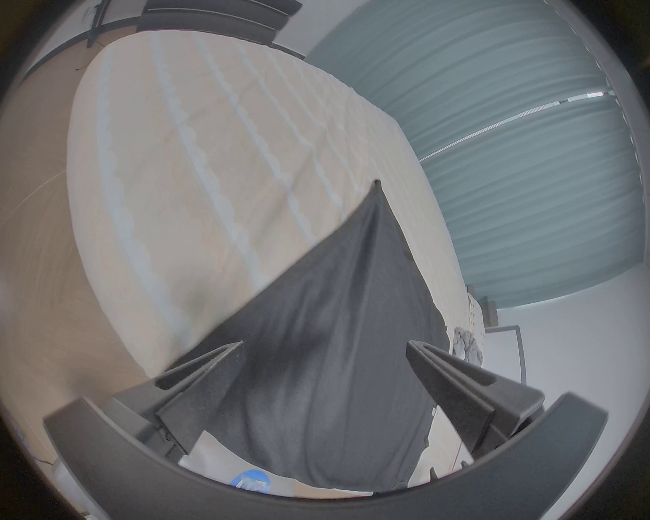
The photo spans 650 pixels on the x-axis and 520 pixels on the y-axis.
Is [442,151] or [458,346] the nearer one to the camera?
[458,346]

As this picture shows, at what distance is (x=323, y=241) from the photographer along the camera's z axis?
204 mm

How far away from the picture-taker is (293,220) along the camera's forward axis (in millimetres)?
184

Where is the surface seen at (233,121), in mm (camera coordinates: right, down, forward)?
(-103, -157, 152)

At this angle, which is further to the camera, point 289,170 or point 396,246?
point 396,246

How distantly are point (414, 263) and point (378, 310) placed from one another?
209 millimetres

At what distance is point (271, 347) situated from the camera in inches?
5.37

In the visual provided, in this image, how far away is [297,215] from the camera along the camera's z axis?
0.620ft

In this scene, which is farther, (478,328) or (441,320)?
(478,328)

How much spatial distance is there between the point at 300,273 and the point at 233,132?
0.170 metres

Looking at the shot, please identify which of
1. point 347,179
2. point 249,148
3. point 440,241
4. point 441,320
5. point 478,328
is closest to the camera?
point 249,148

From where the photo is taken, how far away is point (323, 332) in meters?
0.176

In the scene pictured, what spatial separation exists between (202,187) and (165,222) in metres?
0.044

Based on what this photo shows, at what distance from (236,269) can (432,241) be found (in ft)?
2.257

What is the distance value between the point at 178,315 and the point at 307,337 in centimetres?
11.3

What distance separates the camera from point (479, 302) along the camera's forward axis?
157.2 cm

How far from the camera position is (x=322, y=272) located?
0.192 m

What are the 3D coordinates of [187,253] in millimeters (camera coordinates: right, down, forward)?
(-101, -5, 109)

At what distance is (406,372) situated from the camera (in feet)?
0.909

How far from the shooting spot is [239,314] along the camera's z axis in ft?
0.413

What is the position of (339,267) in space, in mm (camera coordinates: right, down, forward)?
(19, 9, 212)

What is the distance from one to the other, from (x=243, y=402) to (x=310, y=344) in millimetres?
81

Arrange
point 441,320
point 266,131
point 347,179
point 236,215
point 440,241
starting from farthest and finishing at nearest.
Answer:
point 440,241, point 441,320, point 347,179, point 266,131, point 236,215
